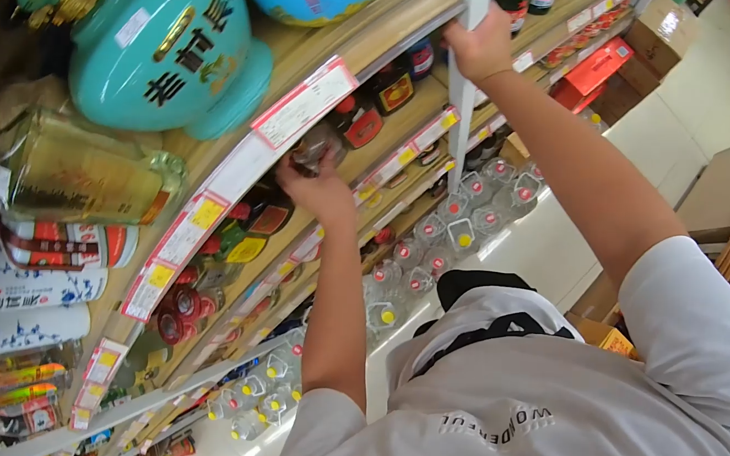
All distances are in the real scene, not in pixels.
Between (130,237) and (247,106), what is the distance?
0.171 m

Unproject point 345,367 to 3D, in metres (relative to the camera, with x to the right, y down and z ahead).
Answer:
(-0.031, 0.187, 0.431)

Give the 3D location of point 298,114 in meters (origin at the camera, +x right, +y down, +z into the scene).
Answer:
(-0.058, -0.096, 0.274)

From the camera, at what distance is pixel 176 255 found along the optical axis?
297mm

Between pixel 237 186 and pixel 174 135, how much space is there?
0.095 metres

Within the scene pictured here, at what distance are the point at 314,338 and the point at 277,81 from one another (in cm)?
33.4

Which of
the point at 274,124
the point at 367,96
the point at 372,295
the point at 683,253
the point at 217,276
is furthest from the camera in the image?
the point at 372,295

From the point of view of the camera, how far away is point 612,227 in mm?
234

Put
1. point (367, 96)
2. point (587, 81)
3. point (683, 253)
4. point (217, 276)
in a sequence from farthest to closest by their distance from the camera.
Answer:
point (587, 81) → point (217, 276) → point (367, 96) → point (683, 253)

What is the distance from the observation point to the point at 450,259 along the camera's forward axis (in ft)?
4.334

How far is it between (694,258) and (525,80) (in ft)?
0.797

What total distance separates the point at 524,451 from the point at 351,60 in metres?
0.334

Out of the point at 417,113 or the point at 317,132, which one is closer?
the point at 317,132

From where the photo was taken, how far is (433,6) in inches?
9.95

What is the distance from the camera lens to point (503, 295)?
52.4cm

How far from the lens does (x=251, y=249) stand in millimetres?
545

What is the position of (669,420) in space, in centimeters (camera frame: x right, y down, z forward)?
(18.0, 11.7, 11.5)

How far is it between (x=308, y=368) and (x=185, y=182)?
11.65 inches

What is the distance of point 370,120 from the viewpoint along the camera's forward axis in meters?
0.493

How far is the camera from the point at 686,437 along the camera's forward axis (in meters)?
0.096

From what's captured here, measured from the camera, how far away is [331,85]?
269 mm

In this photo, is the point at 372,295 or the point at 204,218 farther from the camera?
the point at 372,295

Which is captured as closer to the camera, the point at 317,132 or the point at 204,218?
the point at 204,218
